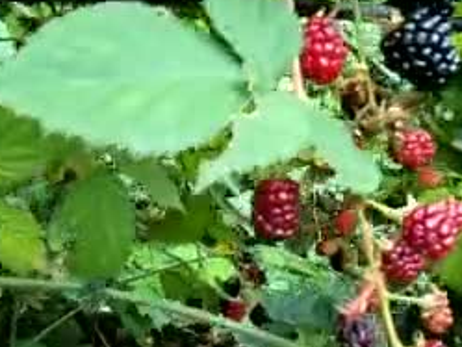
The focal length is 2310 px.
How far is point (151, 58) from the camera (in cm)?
61.1
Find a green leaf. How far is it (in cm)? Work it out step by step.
Position in the image: (123, 80)
Edge pixels: (2, 69), (245, 89)
Size in pixels = √((245 - 2)² + (89 - 69)²) = 244 px
Real size ≈ 6.4 cm
Distance = focal length × real size / size in pixels = 2310 × 6.4 / 244 = 60.6 cm
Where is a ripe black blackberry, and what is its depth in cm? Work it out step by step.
Position in the image: (422, 49)
Edge pixels: (416, 10), (429, 88)
Size in pixels = √((429 - 416)² + (88 - 10)²) = 79 px
Real size ≈ 2.3 cm
Distance = focal length × real size / size in pixels = 2310 × 2.3 / 79 = 67.3 cm
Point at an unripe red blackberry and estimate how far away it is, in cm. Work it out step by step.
Position in the image: (321, 51)
Edge pixels: (321, 17), (321, 84)
Size in pixels = 84 - 17 = 67 px
Real size ≈ 1.9 cm
Distance = focal length × real size / size in pixels = 2310 × 1.9 / 67 = 65.5 cm
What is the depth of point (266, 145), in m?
0.60
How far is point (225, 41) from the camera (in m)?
0.63
